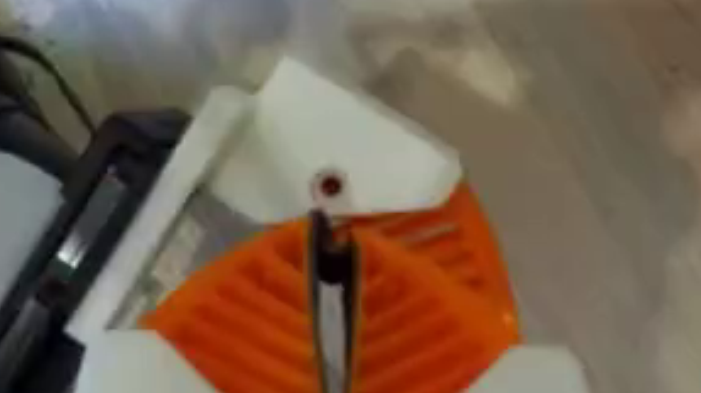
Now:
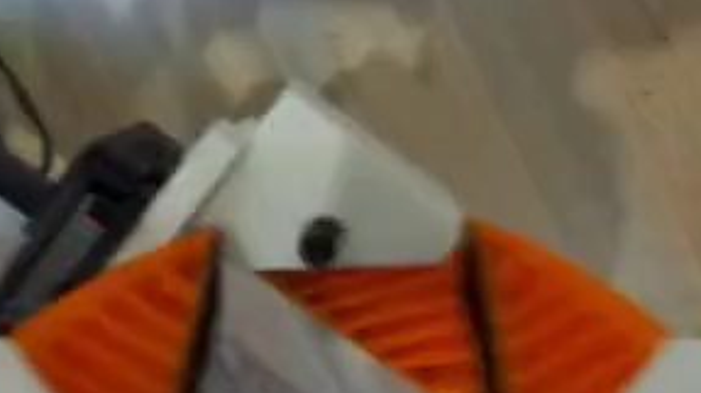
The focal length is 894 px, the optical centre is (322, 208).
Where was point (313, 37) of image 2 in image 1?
[345, 42]
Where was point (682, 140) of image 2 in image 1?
out of view
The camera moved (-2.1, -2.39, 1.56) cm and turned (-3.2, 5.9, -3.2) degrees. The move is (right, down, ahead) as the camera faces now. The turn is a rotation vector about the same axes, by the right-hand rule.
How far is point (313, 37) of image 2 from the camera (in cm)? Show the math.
Match in image 1: (345, 42)
Lens distortion: small
Without the rotation = (345, 42) rotated by (3.2, -5.9, 3.2) degrees = (263, -12)
Shift in x = 263 - 313 = -50 px
Pixels from centre = 263 - 322 = -59 px
Depth = (focal length · move right - pixels from centre · move ahead) / shift = (894 · (-2.1) - (-59) · 1.56) / (-50) = (-1877.4 - (-92.04)) / (-50) = -1785.36 / (-50) = 35.7 cm
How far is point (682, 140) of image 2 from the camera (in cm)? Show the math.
Match in image 1: out of view, so can't triangulate
Depth by eye ≈ 35.2 cm
